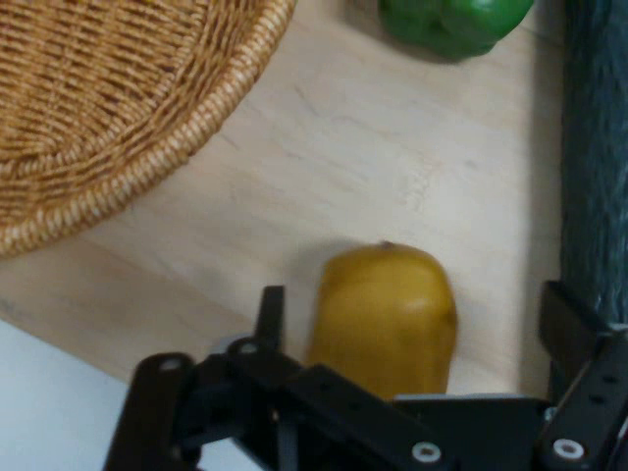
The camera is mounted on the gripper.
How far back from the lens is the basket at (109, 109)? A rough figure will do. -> ~25 cm
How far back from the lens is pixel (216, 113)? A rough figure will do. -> ~19 cm
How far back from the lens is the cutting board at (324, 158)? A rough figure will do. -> ~26 cm
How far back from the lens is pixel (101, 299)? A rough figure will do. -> ~25 cm
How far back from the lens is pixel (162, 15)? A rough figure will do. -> ~26 cm
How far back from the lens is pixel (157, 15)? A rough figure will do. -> ~26 cm
